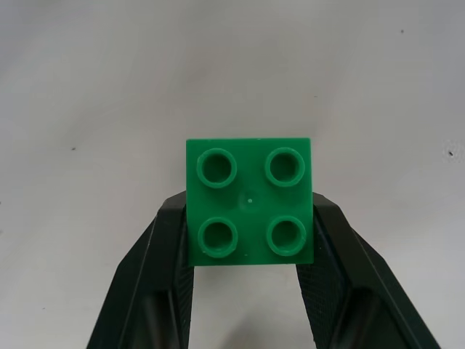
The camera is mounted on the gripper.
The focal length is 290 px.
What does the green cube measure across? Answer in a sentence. The estimated width of the green cube is 3.2 cm.
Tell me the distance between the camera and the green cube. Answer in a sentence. The camera's distance to the green cube comes out to 7.3 cm.
